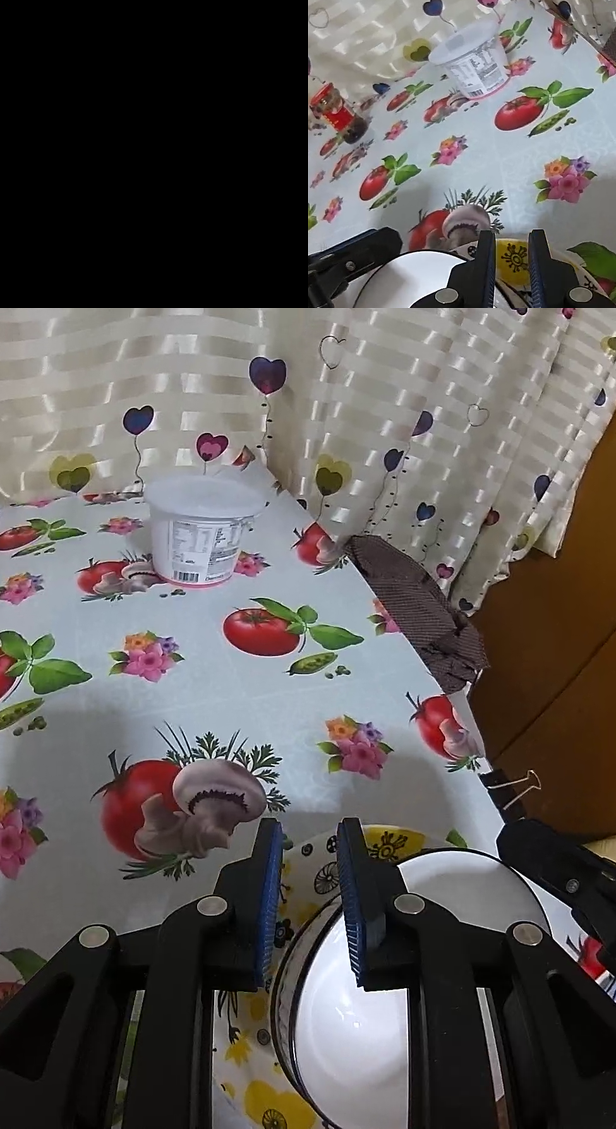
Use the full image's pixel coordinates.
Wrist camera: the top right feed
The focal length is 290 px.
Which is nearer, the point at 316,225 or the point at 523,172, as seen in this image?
the point at 523,172

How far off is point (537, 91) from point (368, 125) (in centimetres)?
41.4

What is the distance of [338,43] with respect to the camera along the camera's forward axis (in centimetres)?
61.8

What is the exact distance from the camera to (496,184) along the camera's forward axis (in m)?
0.302

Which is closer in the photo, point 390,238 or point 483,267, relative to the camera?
point 483,267

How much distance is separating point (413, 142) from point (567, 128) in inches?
9.84

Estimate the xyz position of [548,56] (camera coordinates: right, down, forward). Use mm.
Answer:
(131, -154, 418)

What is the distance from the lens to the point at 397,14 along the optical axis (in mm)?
597

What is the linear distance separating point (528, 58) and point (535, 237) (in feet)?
1.312

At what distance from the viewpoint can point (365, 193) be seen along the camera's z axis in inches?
17.41

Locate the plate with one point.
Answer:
(518, 254)

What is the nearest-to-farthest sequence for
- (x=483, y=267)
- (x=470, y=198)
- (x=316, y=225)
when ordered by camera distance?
(x=483, y=267), (x=470, y=198), (x=316, y=225)

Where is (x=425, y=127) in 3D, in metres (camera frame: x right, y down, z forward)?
(-0.061, -0.044, 0.477)

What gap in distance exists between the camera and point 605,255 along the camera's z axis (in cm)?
18.9

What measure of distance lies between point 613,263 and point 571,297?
0.139 m

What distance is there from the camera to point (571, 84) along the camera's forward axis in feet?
1.143

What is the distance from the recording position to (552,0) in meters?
0.526

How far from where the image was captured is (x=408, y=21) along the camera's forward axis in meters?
0.611
